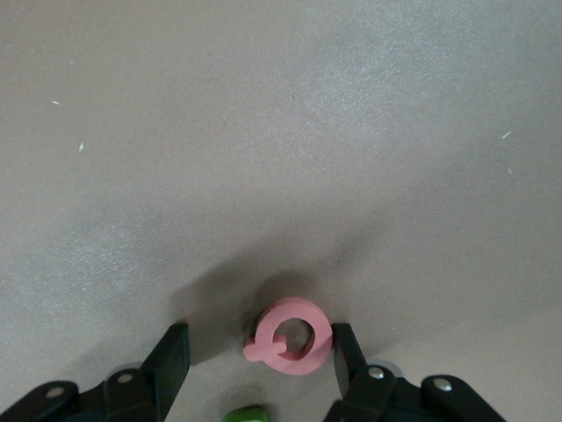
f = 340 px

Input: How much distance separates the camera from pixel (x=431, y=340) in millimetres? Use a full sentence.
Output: The photo places pixel (x=431, y=340) at a depth of 151 mm.
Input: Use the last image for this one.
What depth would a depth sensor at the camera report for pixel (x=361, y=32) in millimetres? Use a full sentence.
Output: The distance from the camera to pixel (x=361, y=32) is 137 mm.
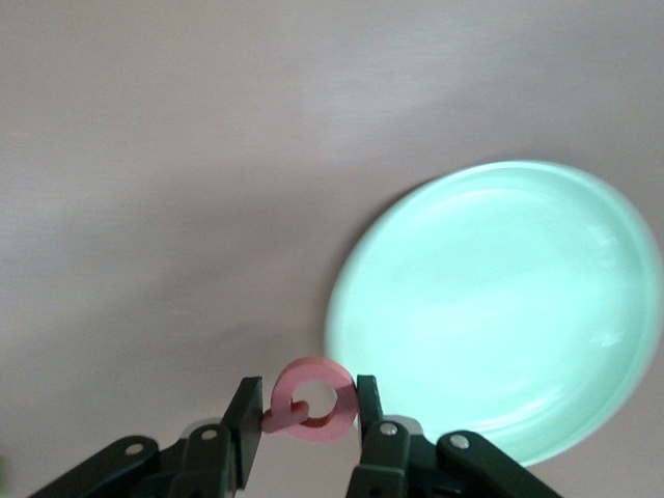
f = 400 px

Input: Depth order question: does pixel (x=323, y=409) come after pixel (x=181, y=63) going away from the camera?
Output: yes
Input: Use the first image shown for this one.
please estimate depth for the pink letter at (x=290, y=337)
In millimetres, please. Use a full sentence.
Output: The pink letter at (x=290, y=337) is at a depth of 151 mm.
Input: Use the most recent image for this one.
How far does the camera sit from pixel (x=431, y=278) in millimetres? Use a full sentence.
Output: Seen from the camera, pixel (x=431, y=278) lies at a depth of 247 mm.
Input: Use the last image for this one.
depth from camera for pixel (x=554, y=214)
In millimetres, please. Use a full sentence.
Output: Pixel (x=554, y=214) appears at a camera distance of 239 mm.
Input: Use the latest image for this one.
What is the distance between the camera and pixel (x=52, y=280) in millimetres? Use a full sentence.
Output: The z-distance from the camera to pixel (x=52, y=280) is 234 mm.
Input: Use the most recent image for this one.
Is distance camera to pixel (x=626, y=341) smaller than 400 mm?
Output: yes
